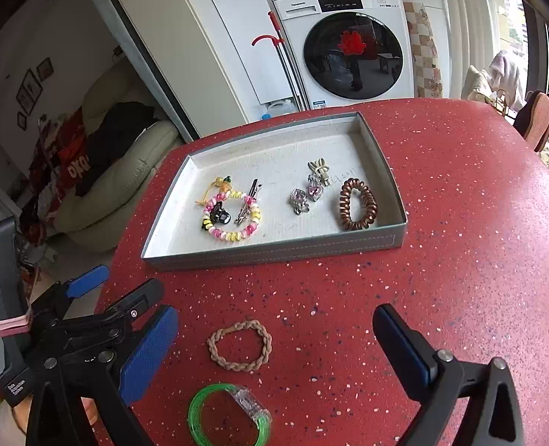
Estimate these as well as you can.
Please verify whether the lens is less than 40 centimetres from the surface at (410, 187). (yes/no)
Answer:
Yes.
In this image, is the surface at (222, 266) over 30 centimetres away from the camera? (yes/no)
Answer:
No.
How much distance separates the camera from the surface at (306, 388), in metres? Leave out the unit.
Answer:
0.144
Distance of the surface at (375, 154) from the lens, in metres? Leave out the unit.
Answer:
0.249
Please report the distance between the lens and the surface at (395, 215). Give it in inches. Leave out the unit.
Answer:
7.6
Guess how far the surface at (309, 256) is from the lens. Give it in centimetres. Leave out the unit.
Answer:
21.1
